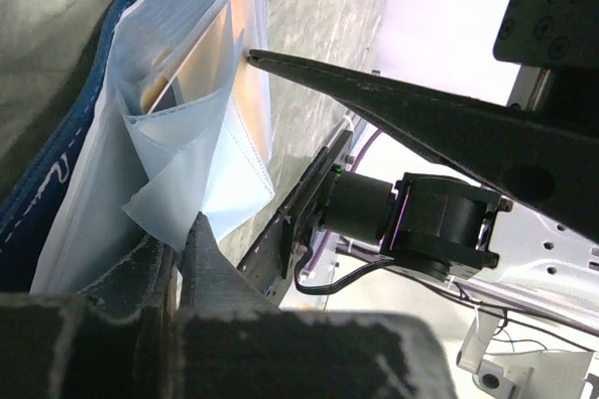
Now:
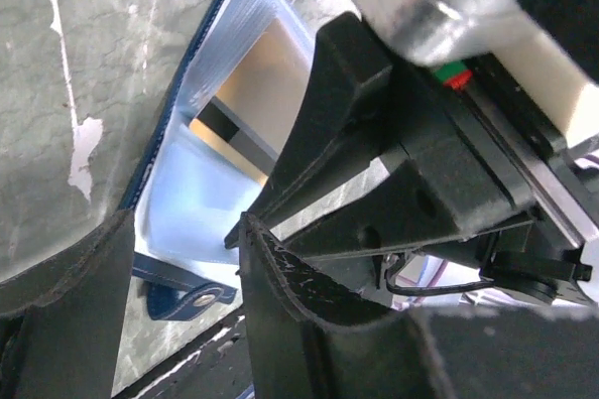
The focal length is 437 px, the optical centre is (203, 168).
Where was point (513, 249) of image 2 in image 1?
[419, 229]
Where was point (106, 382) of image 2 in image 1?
on the gripper
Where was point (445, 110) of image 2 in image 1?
moved
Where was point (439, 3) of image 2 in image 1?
moved
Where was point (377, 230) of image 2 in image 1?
moved
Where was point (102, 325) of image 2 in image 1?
on the gripper
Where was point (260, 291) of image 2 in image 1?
on the gripper
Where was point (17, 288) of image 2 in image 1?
on the gripper
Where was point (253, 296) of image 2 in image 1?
on the gripper
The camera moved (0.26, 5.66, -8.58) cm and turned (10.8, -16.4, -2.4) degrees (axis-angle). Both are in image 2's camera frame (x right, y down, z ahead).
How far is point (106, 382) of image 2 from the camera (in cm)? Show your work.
Match in image 1: it moves with the camera, so can't triangulate
Depth ≈ 10.0 cm
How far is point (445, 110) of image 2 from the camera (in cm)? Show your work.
Match in image 1: it moved, so can't triangulate
Depth ≈ 10.1 cm
